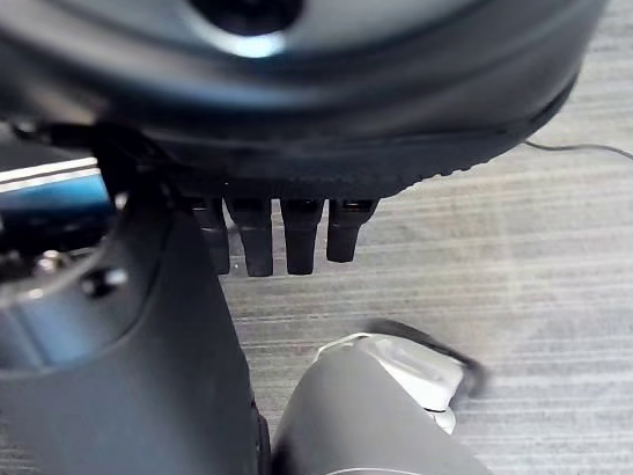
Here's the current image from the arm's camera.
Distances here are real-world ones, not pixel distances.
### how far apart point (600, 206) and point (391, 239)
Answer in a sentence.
A straight line from point (600, 206) to point (391, 239) would be 0.343 m long.

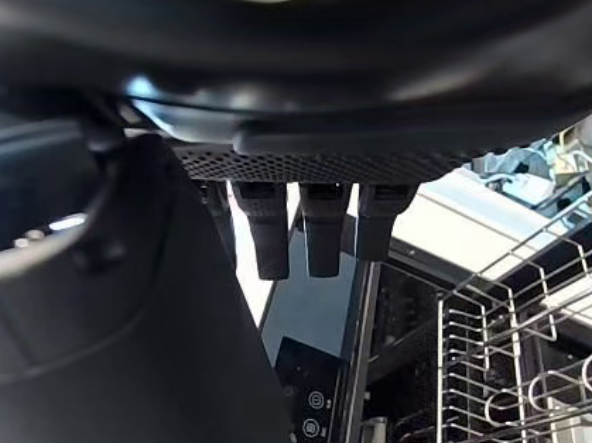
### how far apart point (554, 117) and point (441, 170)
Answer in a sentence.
A straight line from point (554, 117) to point (441, 170) would be 0.028 m long.

